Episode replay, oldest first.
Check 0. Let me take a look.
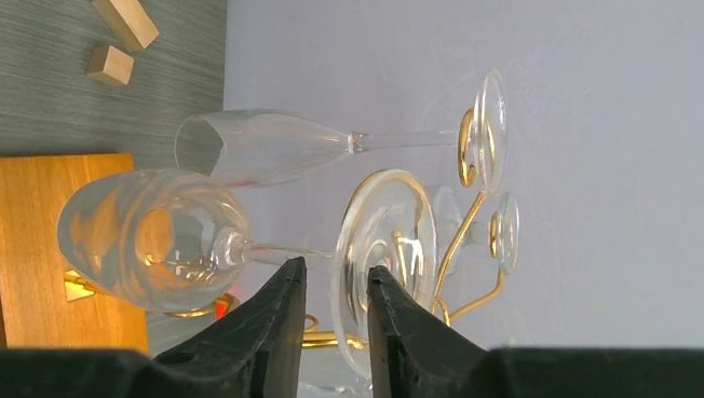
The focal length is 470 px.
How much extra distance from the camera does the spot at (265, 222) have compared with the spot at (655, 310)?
17.2 centimetres

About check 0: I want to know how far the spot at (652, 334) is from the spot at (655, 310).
2.2 centimetres

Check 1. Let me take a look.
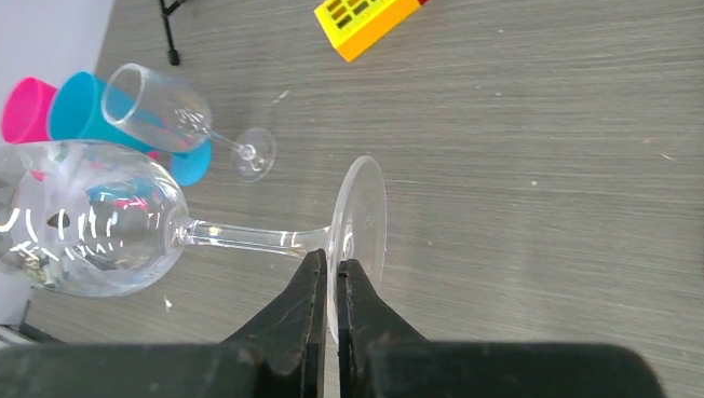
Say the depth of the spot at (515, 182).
40.4 centimetres

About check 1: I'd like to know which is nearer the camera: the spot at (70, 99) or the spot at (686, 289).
the spot at (686, 289)

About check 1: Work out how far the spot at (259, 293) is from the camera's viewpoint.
50.8 centimetres

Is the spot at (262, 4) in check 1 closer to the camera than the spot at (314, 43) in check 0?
no

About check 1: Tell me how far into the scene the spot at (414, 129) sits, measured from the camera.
46.4 centimetres

